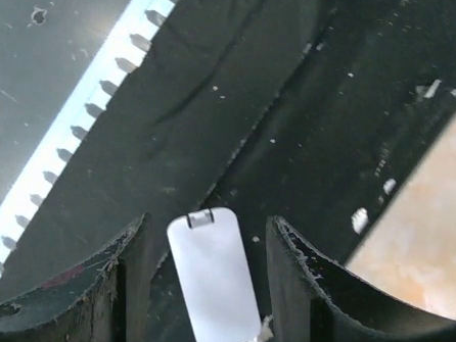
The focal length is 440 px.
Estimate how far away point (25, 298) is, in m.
0.084
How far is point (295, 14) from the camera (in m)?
0.169
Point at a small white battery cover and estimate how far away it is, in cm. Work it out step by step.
Pixel: (207, 247)
Opposite edges: (182, 288), (249, 272)
Apparent size = √((249 - 182)² + (288 - 272)²) = 69 px
Real size ≈ 2.7 cm
Depth = focal length · real size / apparent size = 440 · 2.7 / 69 = 17.2 cm
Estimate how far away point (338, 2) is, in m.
0.170
